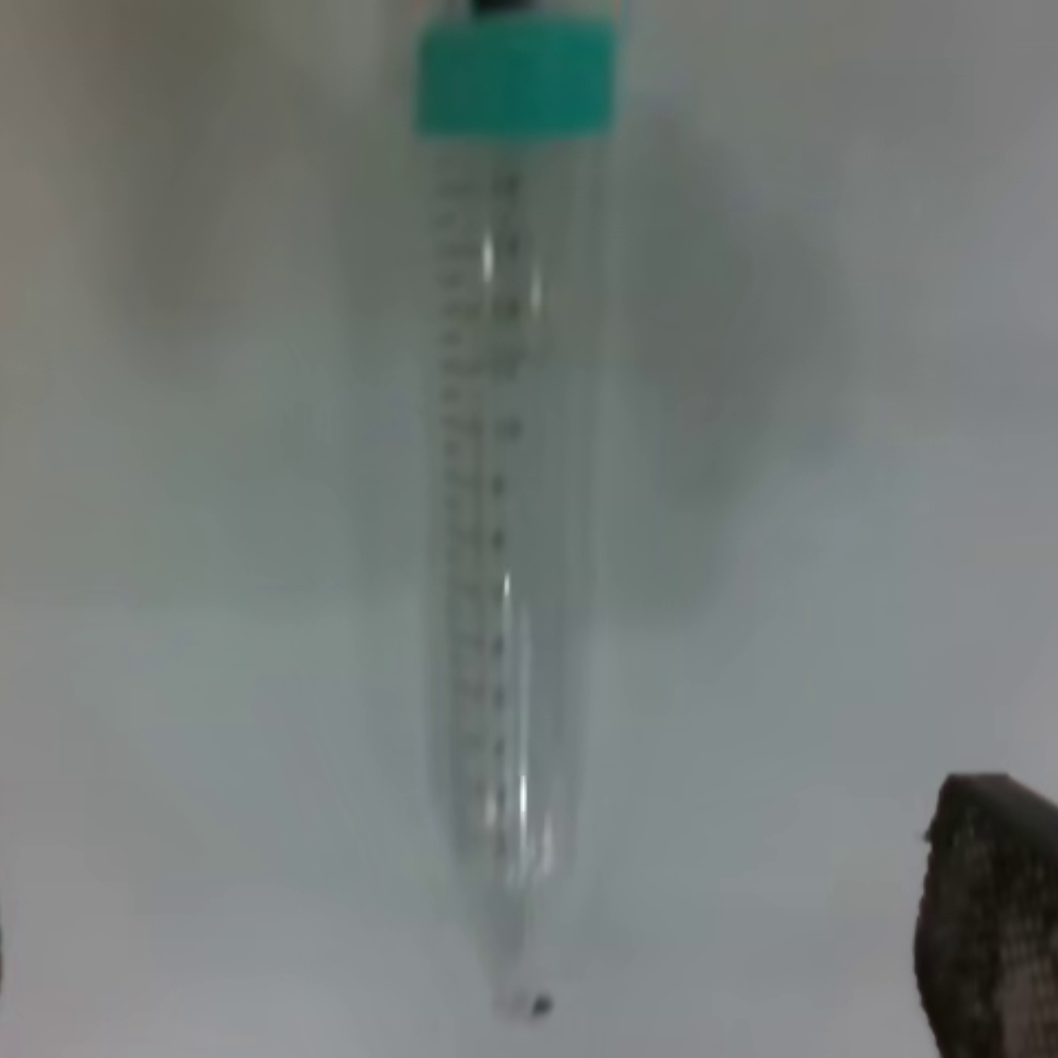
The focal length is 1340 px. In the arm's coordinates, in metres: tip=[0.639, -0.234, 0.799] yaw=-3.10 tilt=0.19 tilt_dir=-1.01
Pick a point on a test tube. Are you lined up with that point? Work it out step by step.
Test tube: at (510, 552)
Spot straight below the gripper: (459, 665)
Error right in the image: about 0.007 m
Error up in the image: about 0.015 m
Image right, in the arm's axes = (cos(yaw), sin(yaw)) = (cos(-3.10), sin(-3.10)) = (-0.999, -0.042)
Image up, in the arm's axes = (-sin(yaw), cos(yaw)) = (0.042, -0.999)
Move = error right * image right + error up * image up = 0.007 * (-0.999, -0.042) + 0.015 * (0.042, -0.999) = (-0.006, -0.015) m
Goal = tip + move = (0.639, -0.234) + (-0.006, -0.015) = (0.633, -0.249) m
Length of the move = sqrt((-0.006)^2 + (-0.015)^2) = 0.016 m
Lined up (within 0.02 m)? 0.016 < 0.02, so yes
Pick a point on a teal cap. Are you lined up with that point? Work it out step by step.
Teal cap: at (516, 78)
Spot straight below the gripper: (459, 665)
Error right in the image: about 0.005 m
Error up in the image: about 0.072 m
Image right, in the arm's axes = (cos(yaw), sin(yaw)) = (cos(-3.10), sin(-3.10)) = (-0.999, -0.042)
Image up, in the arm's axes = (-sin(yaw), cos(yaw)) = (0.042, -0.999)
Move = error right * image right + error up * image up = 0.005 * (-0.999, -0.042) + 0.072 * (0.042, -0.999) = (-0.002, -0.072) m
Goal = tip + move = (0.639, -0.234) + (-0.002, -0.072) = (0.637, -0.306) m
Length of the move = sqrt((-0.002)^2 + (-0.072)^2) = 0.072 m
Lined up (within 0.02 m)? 0.072 >= 0.02, so no
